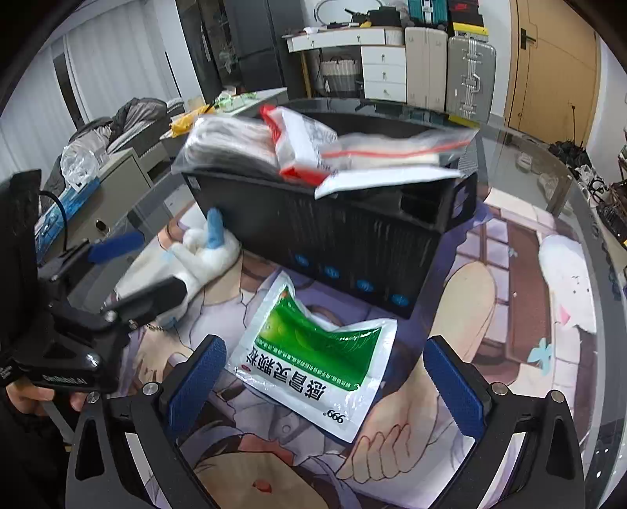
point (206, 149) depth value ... 12.7 centimeters
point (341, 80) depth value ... 155.0 centimeters
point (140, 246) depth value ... 17.6 centimeters
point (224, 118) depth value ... 14.5 centimeters
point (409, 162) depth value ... 9.9 centimeters
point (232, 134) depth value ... 14.2 centimeters
